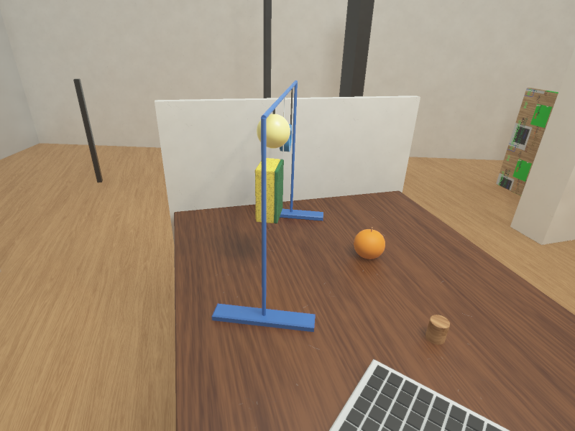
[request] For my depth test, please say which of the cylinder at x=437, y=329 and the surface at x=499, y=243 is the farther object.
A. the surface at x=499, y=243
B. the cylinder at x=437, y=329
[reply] A. the surface at x=499, y=243
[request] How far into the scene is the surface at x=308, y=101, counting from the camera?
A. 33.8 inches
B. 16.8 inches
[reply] A. 33.8 inches
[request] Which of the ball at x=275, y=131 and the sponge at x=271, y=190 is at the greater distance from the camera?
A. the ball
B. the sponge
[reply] B. the sponge
